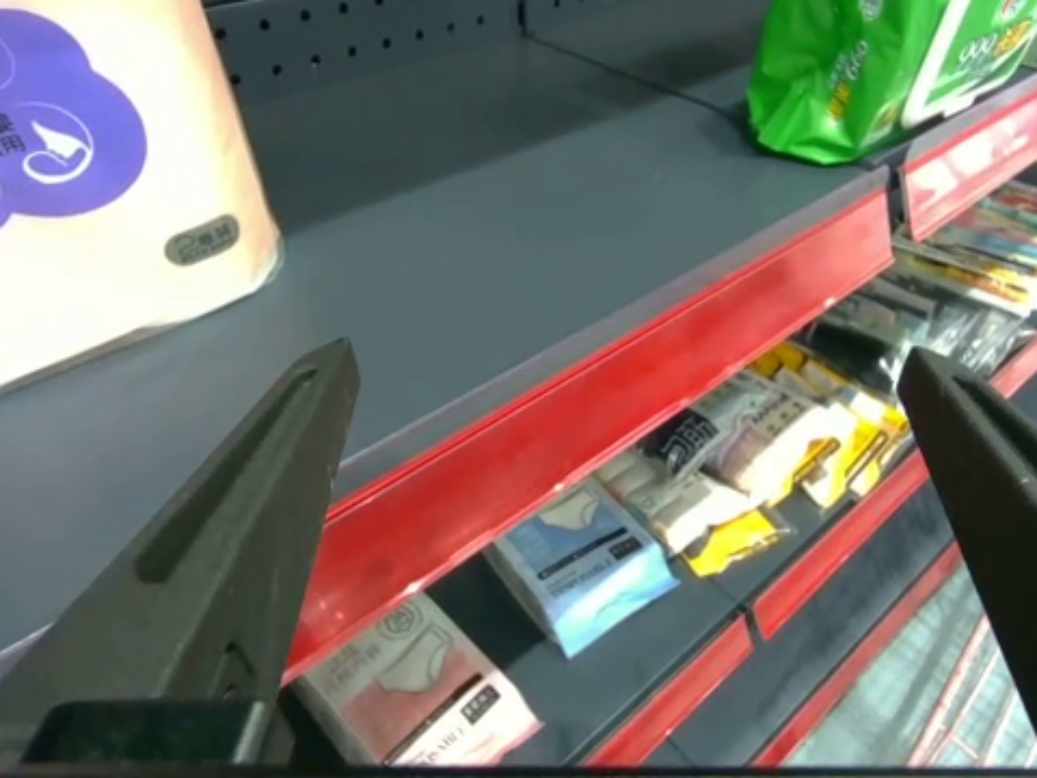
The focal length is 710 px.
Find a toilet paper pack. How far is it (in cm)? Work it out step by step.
Location: (577, 560)
Edges: (523, 606), (638, 526)
Span in the image = sqrt((638 - 523)**2 + (606 - 526)**2) = 140 px
Physical span ~ 12.5 cm
Distance = focal length * physical span / span in the image = 710 * 12.5 / 140 = 63.4 cm
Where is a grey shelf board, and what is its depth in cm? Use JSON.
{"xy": [517, 197], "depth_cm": 33.4}
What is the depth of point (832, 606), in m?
1.022
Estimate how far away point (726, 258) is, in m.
0.291
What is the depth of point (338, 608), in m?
0.210
